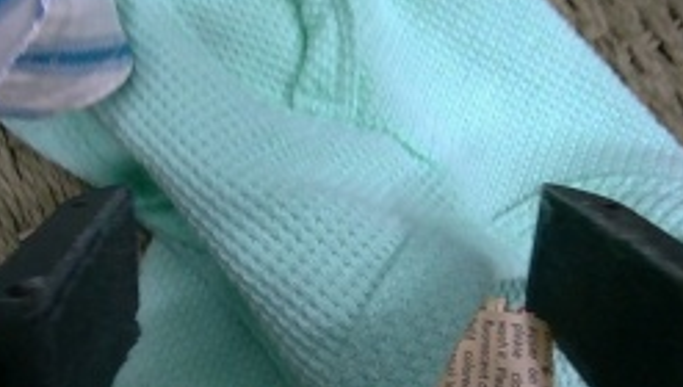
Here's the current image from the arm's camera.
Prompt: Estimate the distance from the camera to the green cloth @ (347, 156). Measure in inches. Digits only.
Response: 4.4

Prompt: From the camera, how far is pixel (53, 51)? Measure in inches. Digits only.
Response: 4.2

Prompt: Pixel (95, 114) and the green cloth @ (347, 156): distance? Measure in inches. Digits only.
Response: 2.0

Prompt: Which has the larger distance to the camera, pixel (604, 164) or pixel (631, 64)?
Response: pixel (631, 64)

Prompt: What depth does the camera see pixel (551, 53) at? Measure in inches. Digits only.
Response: 6.0

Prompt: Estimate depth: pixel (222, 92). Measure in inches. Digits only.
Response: 4.3

